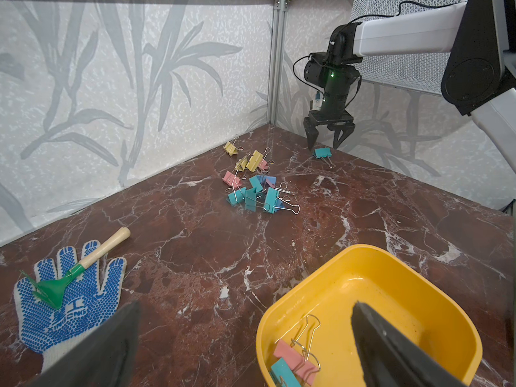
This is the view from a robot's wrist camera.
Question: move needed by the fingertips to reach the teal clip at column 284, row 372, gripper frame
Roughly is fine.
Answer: That's 5 centimetres to the right, 20 centimetres down and 7 centimetres forward.

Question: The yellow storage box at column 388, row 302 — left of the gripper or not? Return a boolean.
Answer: false

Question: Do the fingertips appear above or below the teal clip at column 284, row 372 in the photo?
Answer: In the photo, the fingertips are above the teal clip at column 284, row 372.

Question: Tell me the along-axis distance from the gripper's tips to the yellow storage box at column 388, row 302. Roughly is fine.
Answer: 16 centimetres from the fingertips.

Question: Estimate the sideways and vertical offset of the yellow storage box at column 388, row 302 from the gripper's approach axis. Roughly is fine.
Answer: Aligning the claw with the yellow storage box at column 388, row 302 in the gripper's own frame takes 22 centimetres to the right and 20 centimetres down.

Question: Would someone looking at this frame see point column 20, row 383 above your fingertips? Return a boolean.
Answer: False.

